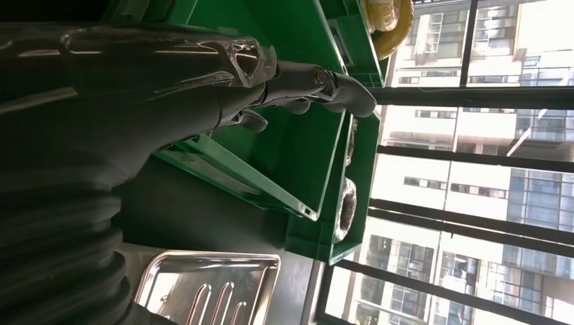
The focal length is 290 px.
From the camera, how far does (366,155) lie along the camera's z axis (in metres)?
0.715

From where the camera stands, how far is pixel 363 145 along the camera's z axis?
0.717 meters

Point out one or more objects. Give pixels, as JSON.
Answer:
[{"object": "empty green box", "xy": [284, 149]}]
